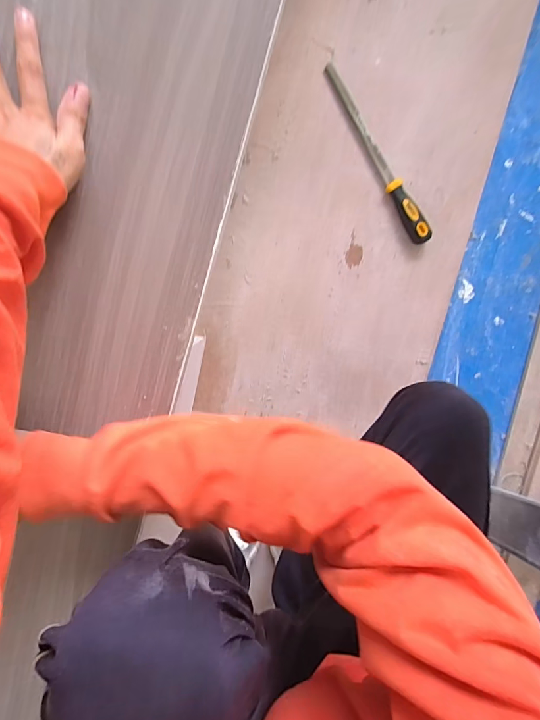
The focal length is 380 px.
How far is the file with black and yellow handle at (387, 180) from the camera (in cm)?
59.9
